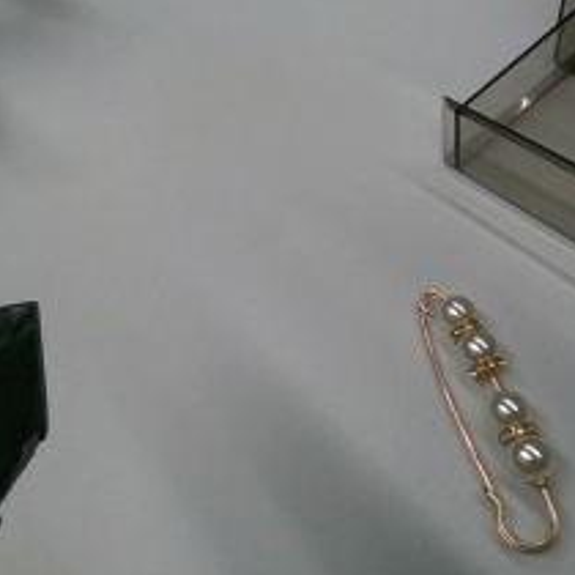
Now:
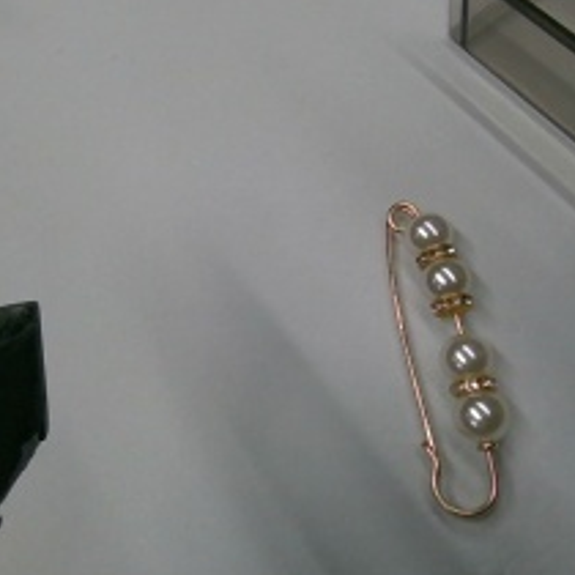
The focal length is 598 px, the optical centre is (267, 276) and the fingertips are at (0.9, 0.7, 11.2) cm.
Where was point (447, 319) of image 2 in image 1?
[485, 382]
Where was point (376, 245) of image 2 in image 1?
[411, 328]
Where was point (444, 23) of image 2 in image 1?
[439, 152]
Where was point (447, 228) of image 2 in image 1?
[472, 306]
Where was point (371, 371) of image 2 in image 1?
[417, 433]
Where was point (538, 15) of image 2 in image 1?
[517, 137]
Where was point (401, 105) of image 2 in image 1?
[414, 216]
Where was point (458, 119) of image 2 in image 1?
[463, 223]
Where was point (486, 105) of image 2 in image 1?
[484, 211]
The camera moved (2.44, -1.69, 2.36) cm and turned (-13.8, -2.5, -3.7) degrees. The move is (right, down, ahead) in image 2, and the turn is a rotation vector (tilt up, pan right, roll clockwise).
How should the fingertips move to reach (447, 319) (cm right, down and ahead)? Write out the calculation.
Match in image 1: (485, 382)
Lens distortion: small
Without the rotation = (485, 382) rotated by (13.8, 2.5, 3.7) degrees = (509, 252)
Parallax in y = 252 − 319 = -67 px
Pixels from centre = 252 − 276 = -24 px
Depth = (focal length × move down − pixels from centre × move ahead) ÷ parallax = (598 × (-1.69) − (-24) × 2.36) ÷ (-67) = (-1010.62 − (-56.64)) ÷ (-67) = -953.98 ÷ (-67) = 14.2 cm
Right of the camera = (x − centre x) × depth ÷ focal length = (447 − 267) × 14.2 ÷ 598 = 4.3 cm
Down from the camera = (y − centre y) × depth ÷ focal length = (319 − 276) × 14.2 ÷ 598 = 1.0 cm
Offset = (right, down, depth) − fingertips = (4.3, 1.0, 14.2) − (0.9, 0.7, 11.2) = (3.4, 0.3, 3.0) cm
Would closing now pinch that exact spot? no
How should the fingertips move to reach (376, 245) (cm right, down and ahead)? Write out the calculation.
Match in image 1: (411, 328)
Lens distortion: small
Without the rotation = (411, 328) rotated by (13.8, 2.5, 3.7) degrees = (441, 193)
Parallax in x = 441 − 376 = 65 px
Pixels from centre = 441 − 267 = 174 px
Depth = (focal length × move right − pixels from centre × move ahead) ÷ parallax = (598 × 2.44 − 174 × 2.36) ÷ 65 = (1459.12 − 410.64) ÷ 65 = 1048.48 ÷ 65 = 16.1 cm
Right of the camera = (x − centre x) × depth ÷ focal length = (376 − 267) × 16.1 ÷ 598 = 2.9 cm
Down from the camera = (y − centre y) × depth ÷ focal length = (245 − 276) × 16.1 ÷ 598 = -0.8 cm
Offset = (right, down, depth) − fingertips = (2.9, -0.8, 16.1) − (0.9, 0.7, 11.2) = (2.0, -1.5, 4.9) cm
Would closing now pinch that exact spot? no
